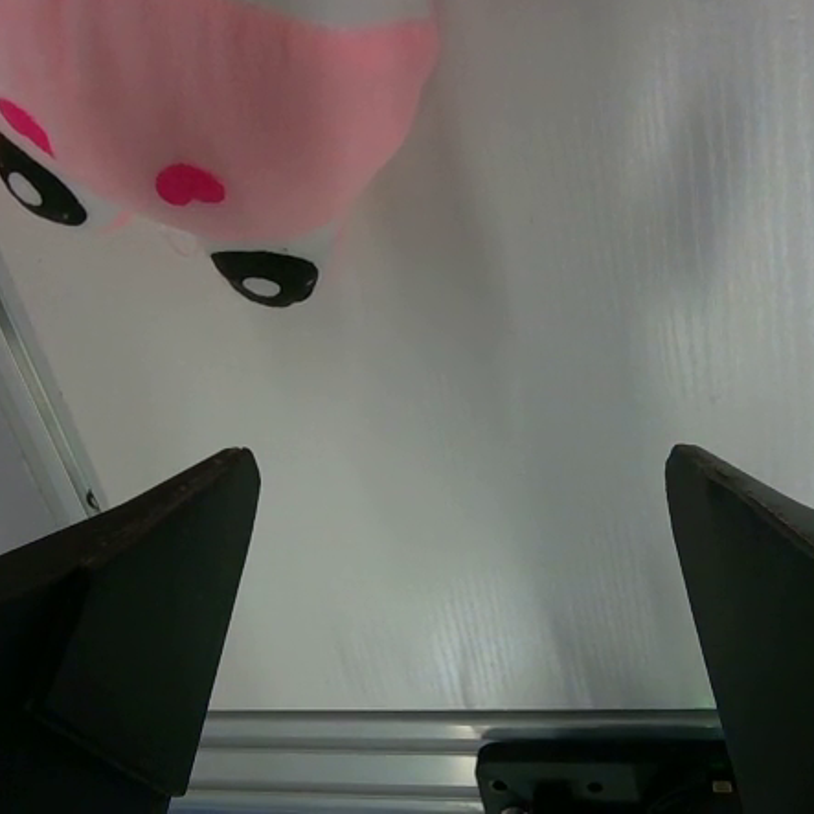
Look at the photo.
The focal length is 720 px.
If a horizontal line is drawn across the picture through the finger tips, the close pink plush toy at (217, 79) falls above it.
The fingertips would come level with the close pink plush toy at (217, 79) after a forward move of 5 cm.
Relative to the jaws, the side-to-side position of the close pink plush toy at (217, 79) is 5 cm to the left.
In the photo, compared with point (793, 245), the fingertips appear lower.
